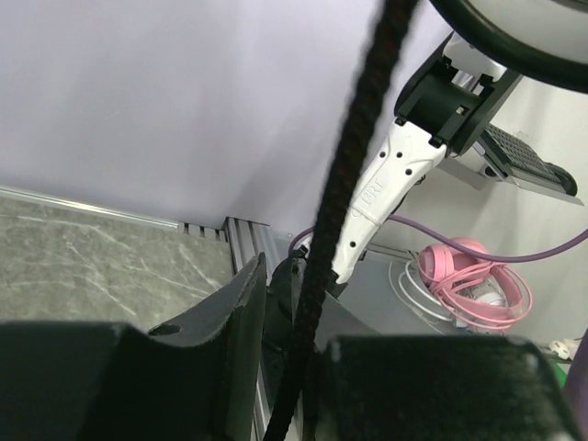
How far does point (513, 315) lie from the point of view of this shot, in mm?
657

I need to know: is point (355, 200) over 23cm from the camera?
Yes

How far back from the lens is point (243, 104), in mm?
598

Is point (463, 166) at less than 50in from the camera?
Yes

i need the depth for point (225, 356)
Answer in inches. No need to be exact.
3

